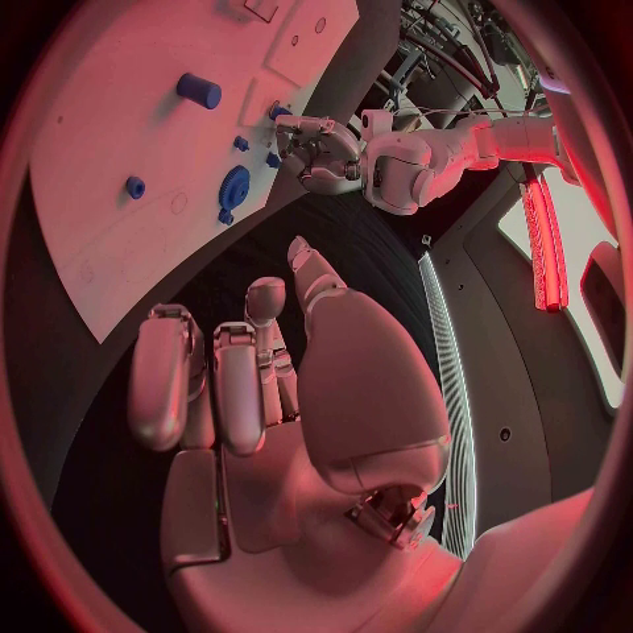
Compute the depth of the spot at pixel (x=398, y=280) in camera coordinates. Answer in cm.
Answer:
172.3 centimetres
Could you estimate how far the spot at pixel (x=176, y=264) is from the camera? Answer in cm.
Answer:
21.2 centimetres
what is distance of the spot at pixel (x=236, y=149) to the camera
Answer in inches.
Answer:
7.4 inches
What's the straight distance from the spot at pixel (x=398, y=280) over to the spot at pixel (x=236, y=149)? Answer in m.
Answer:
1.846 metres
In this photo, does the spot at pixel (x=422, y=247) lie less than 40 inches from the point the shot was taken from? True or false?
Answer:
False
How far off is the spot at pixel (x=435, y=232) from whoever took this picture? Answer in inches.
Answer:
87.0 inches
